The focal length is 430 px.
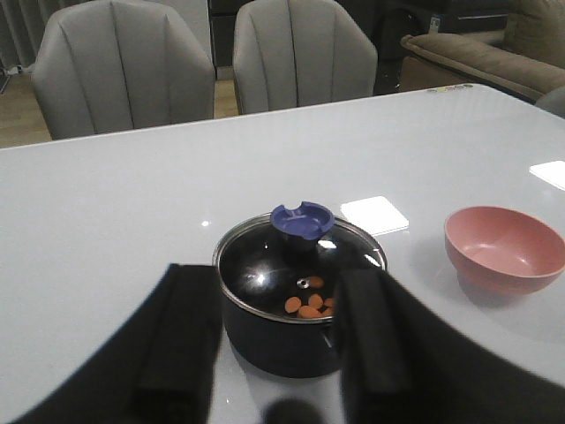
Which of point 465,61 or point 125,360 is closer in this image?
point 125,360

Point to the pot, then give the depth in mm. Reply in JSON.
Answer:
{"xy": [282, 339], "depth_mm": 389}

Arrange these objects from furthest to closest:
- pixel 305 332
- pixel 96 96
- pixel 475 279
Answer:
1. pixel 96 96
2. pixel 475 279
3. pixel 305 332

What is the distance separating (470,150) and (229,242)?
571 millimetres

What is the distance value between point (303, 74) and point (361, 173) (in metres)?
0.794

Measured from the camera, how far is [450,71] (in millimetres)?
1722

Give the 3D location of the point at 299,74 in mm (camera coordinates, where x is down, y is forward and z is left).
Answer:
(-394, 1451, -55)

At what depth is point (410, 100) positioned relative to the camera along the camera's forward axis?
1.057m

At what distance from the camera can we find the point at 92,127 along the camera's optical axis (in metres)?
1.288

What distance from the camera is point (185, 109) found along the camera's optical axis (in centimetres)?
133.3

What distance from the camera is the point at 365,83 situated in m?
1.415

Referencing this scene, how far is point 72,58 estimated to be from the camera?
1216 millimetres

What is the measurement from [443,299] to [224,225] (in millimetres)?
302

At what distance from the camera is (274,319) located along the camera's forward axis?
376 mm

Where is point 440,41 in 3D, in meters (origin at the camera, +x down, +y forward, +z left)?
(-0.616, 1.776, -0.642)

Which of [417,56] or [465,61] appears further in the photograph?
[417,56]

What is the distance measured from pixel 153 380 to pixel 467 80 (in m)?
1.798

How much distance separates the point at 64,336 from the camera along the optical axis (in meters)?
0.454

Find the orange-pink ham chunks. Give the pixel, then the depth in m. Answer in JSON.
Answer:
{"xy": [311, 305], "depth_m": 0.375}
